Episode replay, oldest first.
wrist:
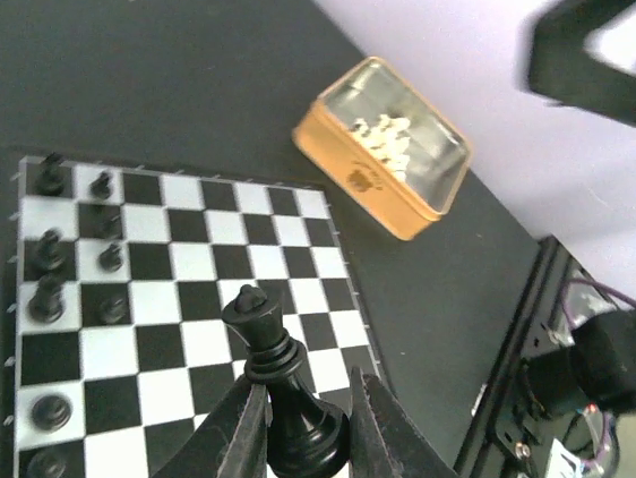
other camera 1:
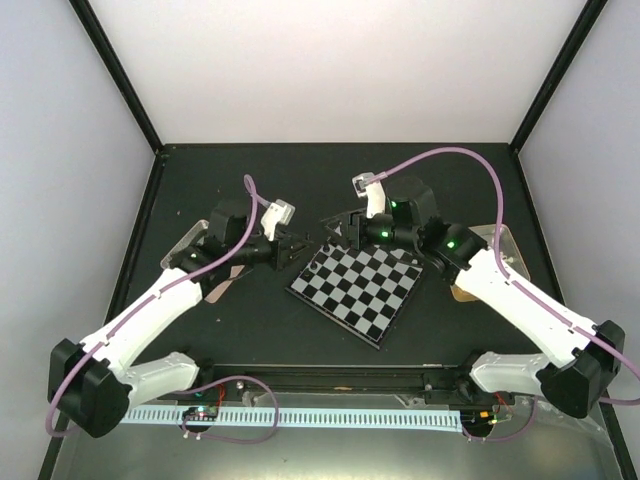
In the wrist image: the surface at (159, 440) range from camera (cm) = 25.9
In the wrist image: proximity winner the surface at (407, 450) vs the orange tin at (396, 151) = surface at (407, 450)
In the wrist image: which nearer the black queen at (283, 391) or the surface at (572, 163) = black queen at (283, 391)
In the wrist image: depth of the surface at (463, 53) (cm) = 66.0
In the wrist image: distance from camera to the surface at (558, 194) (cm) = 68.1
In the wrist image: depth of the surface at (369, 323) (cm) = 39.6
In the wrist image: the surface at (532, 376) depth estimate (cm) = 46.8
